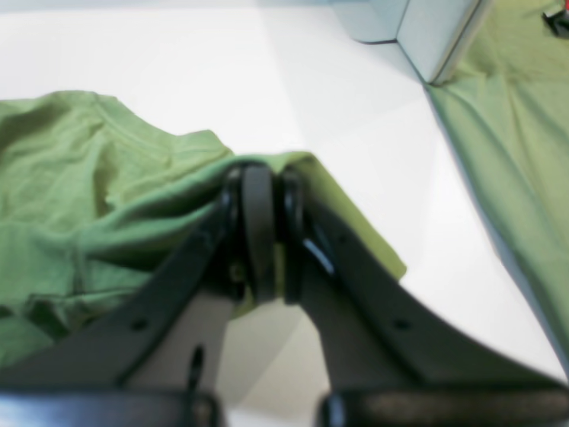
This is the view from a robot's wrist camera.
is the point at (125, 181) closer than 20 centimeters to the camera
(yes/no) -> No
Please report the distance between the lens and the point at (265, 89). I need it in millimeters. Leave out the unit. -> 367
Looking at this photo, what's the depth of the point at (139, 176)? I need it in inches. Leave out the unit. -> 10.2
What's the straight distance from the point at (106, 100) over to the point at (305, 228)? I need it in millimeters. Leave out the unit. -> 290
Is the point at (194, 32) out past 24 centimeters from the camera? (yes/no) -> Yes
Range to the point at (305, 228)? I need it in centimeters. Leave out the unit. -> 9.1
